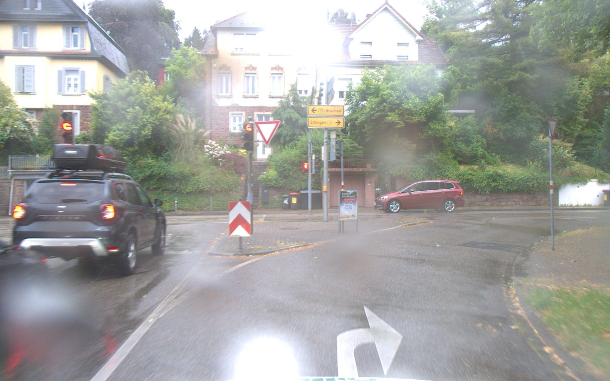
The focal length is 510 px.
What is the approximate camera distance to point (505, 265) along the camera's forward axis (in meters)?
9.58

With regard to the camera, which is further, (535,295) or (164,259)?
(164,259)

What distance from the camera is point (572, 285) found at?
660cm

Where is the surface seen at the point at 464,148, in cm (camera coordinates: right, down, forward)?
(1131, -273, 3745)

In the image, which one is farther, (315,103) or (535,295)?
(315,103)

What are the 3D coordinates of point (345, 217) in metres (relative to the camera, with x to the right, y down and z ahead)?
(1.11, 0.87, 15.80)

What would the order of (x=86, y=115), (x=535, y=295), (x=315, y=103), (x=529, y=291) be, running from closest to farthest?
1. (x=535, y=295)
2. (x=529, y=291)
3. (x=315, y=103)
4. (x=86, y=115)

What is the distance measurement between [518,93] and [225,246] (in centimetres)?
3438

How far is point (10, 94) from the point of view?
3946cm

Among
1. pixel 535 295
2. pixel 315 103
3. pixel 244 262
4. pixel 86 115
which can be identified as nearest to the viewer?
pixel 535 295

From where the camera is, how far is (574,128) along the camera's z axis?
147 ft

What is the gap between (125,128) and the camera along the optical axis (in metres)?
32.6

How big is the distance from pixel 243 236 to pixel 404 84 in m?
23.8

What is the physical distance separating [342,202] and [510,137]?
29.8 meters

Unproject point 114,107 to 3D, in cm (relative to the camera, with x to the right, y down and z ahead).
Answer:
(-1271, -495, 3338)

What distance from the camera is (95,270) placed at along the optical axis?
319 inches

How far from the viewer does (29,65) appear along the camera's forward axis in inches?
1542

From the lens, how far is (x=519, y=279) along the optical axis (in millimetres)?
7172

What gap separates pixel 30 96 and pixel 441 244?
123 feet

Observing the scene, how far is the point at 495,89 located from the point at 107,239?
3655 cm

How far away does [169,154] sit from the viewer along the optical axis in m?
34.6

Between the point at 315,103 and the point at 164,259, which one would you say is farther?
the point at 315,103

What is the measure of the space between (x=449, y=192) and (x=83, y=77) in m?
30.0
